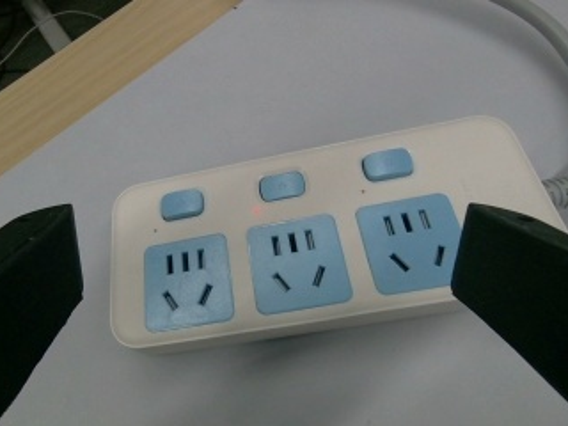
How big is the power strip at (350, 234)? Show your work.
True size ≈ 16.5 cm
Endpoints: (112, 281), (548, 197)
Size in the image = sqrt((548 - 112)^2 + (281 - 197)^2) = 444 px
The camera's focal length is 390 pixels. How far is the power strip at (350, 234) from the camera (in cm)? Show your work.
Distance from the camera = focal length * true size / size in the image = 390 * 16.5 / 444 = 14.5 cm
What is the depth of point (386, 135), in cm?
15.9
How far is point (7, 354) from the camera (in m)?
0.066
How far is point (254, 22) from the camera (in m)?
0.246
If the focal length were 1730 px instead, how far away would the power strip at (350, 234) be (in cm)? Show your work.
Distance from the camera = focal length * true size / size in the image = 1730 * 16.5 / 444 = 64.3 cm
